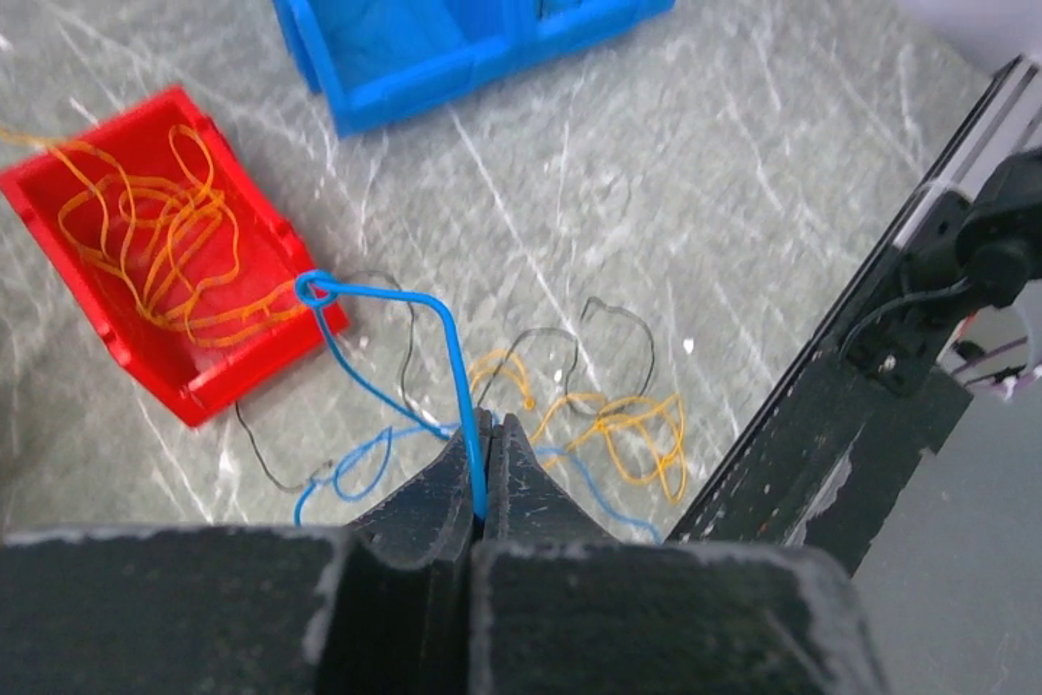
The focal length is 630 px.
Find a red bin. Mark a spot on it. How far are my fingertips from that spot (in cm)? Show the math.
Where the fingertips would meet: pixel (496, 425), depth ~ 14.9 cm
Red bin: pixel (128, 348), depth ~ 34.8 cm
Forward = object depth - fingertip depth = 34.8 - 14.9 = 19.9 cm
Right of the fingertips ~ -21.5 cm
Down from the fingertips ~ -1.9 cm
Total distance = sqrt(forward**2 + right**2 + down**2) = sqrt(19.9**2 + (-21.5)**2 + (-1.9)**2) = 29.4 cm
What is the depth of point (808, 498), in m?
0.464
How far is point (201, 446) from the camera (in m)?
0.414
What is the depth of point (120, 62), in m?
0.474
